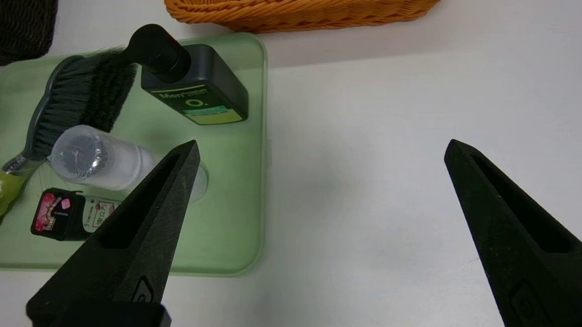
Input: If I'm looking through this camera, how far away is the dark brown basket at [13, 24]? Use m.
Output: 0.387 metres.
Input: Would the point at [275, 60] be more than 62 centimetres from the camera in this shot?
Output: Nope.
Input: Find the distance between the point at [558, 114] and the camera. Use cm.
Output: 29.3 centimetres.
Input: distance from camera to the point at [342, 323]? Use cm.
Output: 29.1 centimetres.
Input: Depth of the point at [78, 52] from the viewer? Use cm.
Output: 43.3 centimetres.
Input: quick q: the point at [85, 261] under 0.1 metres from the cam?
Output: Yep.
